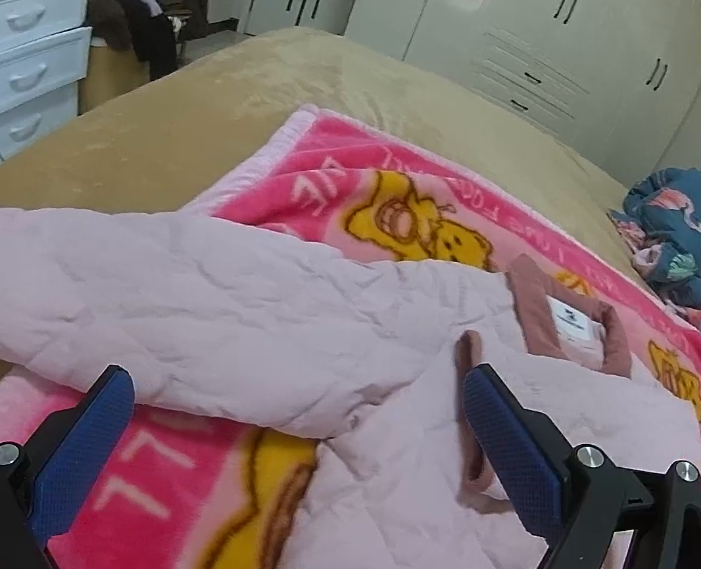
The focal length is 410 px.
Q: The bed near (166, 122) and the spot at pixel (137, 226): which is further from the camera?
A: bed near (166, 122)
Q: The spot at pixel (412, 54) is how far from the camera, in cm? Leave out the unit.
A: 220.1
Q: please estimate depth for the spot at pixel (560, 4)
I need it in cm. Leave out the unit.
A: 177.3
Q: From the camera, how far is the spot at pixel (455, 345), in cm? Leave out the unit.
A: 36.5
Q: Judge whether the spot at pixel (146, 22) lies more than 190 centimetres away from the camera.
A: no
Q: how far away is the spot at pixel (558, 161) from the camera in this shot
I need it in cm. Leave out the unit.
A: 123.3
